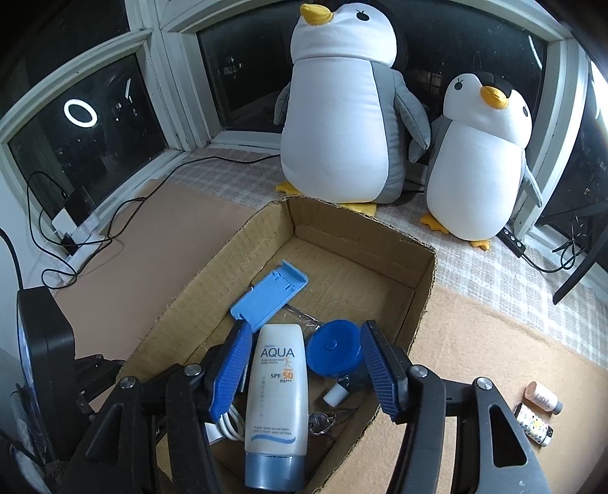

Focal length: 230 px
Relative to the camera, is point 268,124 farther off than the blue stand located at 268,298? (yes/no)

yes

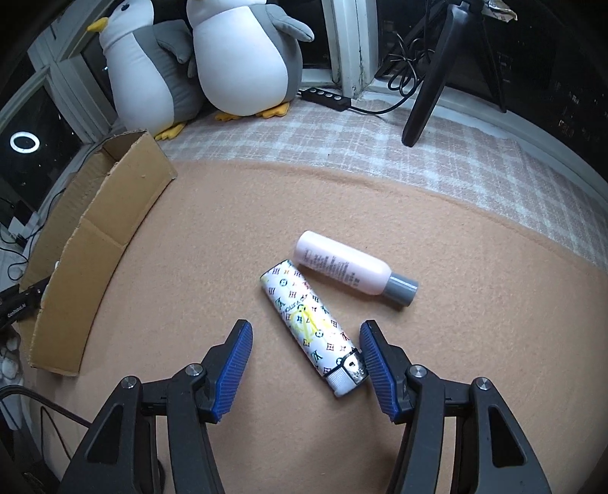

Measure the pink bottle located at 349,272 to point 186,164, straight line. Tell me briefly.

21.8 centimetres or so.

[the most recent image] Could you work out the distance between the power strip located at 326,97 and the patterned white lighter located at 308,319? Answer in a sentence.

That's roughly 25.5 centimetres.

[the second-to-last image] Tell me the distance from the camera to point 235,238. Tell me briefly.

20.8 centimetres or so.

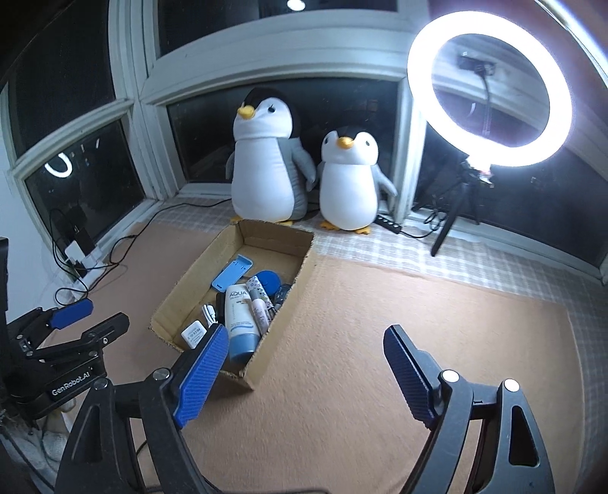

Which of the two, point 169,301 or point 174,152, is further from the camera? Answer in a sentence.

It's point 174,152.

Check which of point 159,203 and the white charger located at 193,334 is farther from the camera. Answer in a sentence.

The farther one is point 159,203.

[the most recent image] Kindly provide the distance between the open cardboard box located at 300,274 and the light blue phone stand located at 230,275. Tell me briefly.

approx 14.3 centimetres

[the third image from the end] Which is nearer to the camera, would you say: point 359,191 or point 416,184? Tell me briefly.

Looks like point 359,191.

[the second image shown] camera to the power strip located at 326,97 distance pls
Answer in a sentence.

I'd say 22.9 centimetres.

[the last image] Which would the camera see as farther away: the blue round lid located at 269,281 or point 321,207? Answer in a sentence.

My answer is point 321,207.

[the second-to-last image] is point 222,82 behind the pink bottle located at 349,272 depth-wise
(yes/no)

yes

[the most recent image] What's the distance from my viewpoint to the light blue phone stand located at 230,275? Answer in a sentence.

It's roughly 40.0 centimetres from the lens.

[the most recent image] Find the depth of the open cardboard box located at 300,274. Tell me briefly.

Approximately 32.9 centimetres.

